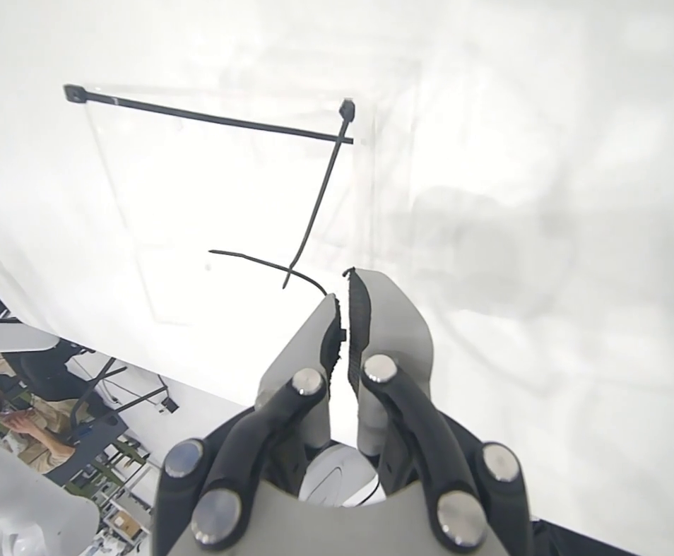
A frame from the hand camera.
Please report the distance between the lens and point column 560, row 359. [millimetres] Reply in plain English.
The depth of point column 560, row 359 is 140 mm.
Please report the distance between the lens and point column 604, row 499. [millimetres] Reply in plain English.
The depth of point column 604, row 499 is 164 mm.
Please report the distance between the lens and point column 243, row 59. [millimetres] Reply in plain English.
The depth of point column 243, row 59 is 150 mm.
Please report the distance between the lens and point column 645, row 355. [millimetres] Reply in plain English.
The depth of point column 645, row 355 is 122 mm.
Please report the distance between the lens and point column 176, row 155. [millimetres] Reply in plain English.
The depth of point column 176, row 155 is 199 mm.
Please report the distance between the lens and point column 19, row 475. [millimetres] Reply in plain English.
The depth of point column 19, row 475 is 531 mm.
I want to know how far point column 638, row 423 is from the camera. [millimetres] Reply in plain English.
Along the camera's viewing axis, point column 638, row 423 is 136 mm out.
